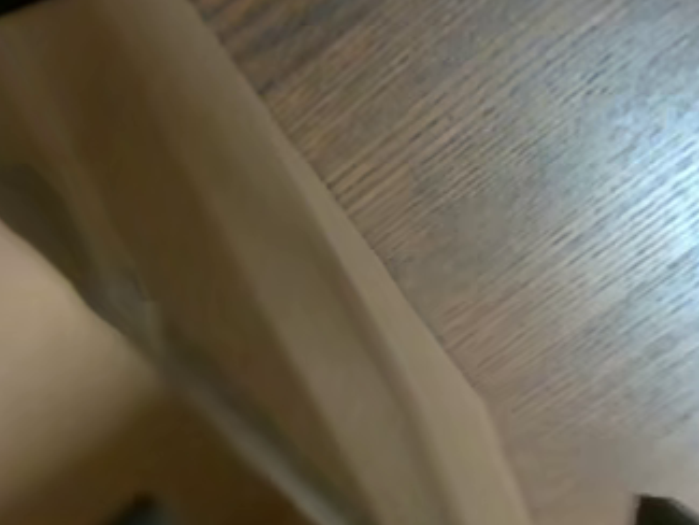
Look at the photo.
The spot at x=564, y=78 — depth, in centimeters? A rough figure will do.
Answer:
15 centimeters
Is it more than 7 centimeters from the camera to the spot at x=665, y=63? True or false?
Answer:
True
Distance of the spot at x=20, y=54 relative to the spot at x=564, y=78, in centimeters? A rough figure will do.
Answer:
11 centimeters
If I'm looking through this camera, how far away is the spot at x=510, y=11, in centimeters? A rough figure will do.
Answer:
15 centimeters
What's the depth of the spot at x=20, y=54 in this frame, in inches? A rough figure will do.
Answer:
6 inches
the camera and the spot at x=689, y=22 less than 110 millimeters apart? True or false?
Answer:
False
